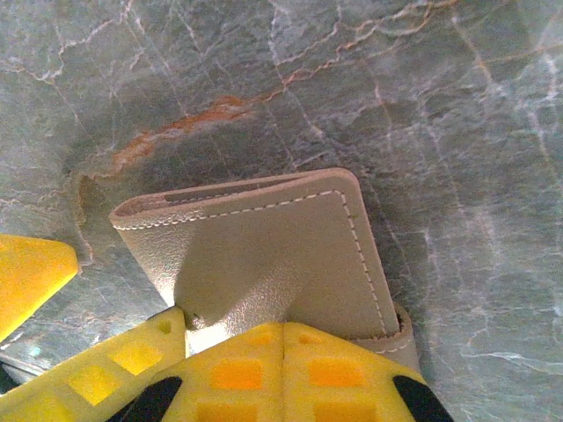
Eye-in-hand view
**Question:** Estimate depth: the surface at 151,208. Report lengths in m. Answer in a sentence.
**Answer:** The surface at 151,208 appears at a camera distance of 0.097 m.

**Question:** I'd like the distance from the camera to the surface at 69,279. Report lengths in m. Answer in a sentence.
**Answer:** Relative to the camera, the surface at 69,279 sits at a depth of 0.142 m.

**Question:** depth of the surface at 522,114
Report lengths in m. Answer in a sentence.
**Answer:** The surface at 522,114 lies at roughly 0.063 m from the camera.

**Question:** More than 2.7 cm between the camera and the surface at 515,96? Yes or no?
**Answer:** Yes.

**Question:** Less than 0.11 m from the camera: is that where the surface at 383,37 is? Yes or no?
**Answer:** Yes.

